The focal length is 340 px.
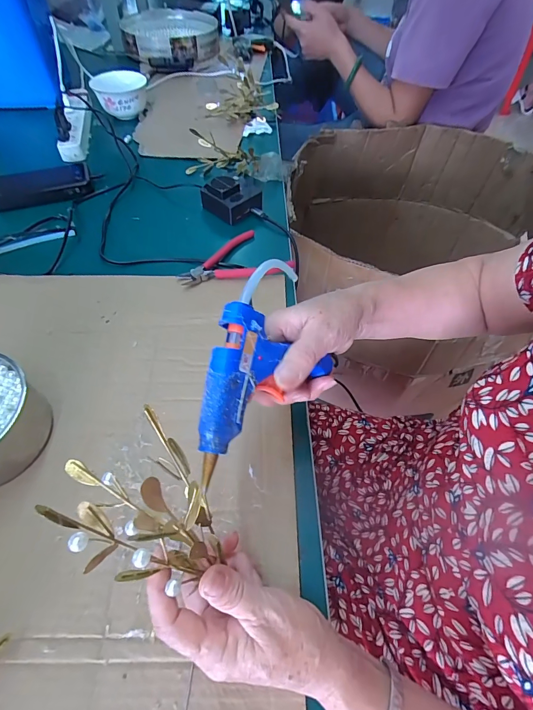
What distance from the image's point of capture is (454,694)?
1.004 feet

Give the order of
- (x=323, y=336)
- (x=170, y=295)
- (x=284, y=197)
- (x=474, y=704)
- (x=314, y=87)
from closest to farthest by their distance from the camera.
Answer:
(x=323, y=336), (x=474, y=704), (x=170, y=295), (x=284, y=197), (x=314, y=87)

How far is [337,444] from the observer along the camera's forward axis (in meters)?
0.49

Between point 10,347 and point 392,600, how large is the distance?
512mm

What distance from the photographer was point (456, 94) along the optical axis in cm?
76.9

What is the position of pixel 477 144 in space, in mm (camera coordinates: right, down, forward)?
(502, -501, 820)

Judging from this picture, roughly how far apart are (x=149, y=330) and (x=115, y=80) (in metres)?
0.78

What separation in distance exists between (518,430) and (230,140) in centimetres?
79.7

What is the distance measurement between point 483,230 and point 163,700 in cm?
116.3

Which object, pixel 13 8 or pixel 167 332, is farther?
pixel 13 8

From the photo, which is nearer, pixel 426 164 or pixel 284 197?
pixel 284 197

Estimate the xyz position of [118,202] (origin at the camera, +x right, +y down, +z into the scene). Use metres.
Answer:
(-0.260, -0.269, 0.608)

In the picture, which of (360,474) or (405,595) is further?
(360,474)

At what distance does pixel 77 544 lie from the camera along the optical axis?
0.611 feet

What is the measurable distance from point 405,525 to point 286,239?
42.6 centimetres

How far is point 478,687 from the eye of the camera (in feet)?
0.94

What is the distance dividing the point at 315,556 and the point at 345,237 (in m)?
0.98

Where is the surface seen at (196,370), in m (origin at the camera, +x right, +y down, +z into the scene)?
(-0.081, 0.018, 0.398)

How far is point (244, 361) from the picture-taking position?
9.23 inches

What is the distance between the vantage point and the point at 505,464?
0.799 feet

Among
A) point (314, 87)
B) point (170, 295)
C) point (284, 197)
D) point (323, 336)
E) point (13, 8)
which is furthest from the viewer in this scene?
point (314, 87)

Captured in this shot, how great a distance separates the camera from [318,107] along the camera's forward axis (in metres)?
1.19

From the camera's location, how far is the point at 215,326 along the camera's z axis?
432mm
